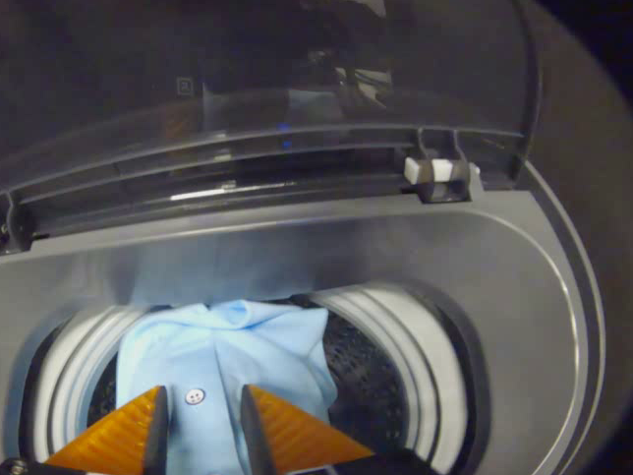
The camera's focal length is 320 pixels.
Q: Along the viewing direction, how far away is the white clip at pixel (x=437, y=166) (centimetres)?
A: 14.3 cm.
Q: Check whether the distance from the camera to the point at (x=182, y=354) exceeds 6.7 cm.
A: Yes.
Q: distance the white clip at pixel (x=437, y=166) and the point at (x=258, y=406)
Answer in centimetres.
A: 14.5 cm.
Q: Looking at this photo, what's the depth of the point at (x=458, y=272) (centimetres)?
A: 16.2 cm.
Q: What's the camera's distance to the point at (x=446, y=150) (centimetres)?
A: 15.5 cm.
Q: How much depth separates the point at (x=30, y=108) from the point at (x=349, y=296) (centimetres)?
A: 10.0 cm.
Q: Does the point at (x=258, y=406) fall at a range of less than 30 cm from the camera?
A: Yes.
